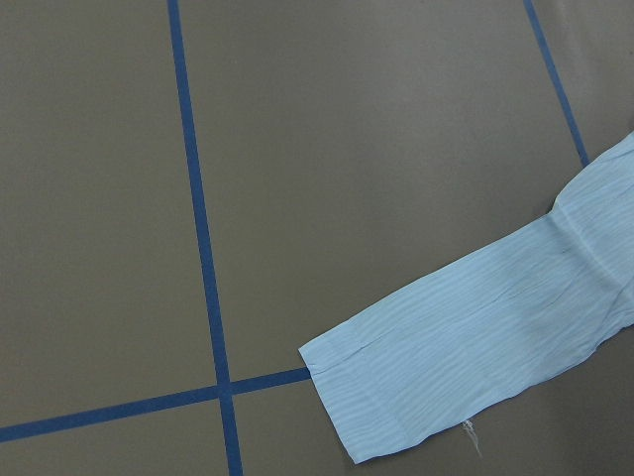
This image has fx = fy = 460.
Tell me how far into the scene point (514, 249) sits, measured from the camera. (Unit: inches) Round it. 17 inches
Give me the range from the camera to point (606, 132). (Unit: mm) 503 millimeters
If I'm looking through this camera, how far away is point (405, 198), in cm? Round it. 43 centimeters
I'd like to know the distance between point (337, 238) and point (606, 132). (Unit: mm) 334 millimeters
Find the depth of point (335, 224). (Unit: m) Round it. 0.41 meters
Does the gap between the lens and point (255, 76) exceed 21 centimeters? yes
